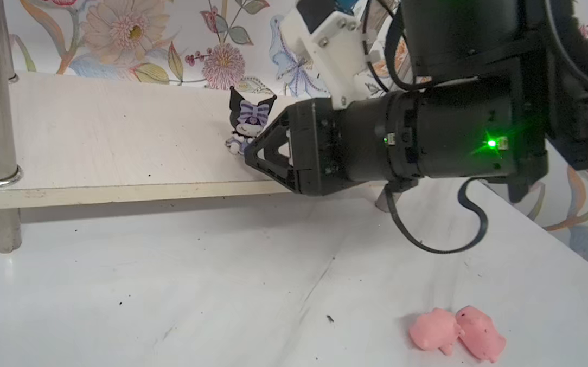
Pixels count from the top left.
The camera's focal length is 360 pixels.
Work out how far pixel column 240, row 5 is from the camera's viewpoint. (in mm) The depth is 658 mm.
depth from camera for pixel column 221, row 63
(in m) Estimated at 0.696 m.
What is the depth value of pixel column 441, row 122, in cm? Pixel column 441, row 122 sits about 24.3 cm away.
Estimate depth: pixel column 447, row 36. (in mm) The depth is 220 mm.
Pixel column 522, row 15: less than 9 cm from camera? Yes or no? no
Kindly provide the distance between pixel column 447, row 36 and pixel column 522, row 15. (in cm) I'd say 3.3 cm.
